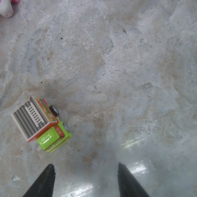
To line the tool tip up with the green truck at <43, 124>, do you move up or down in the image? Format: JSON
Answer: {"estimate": "up"}
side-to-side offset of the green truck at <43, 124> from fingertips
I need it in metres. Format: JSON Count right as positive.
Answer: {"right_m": -0.04}
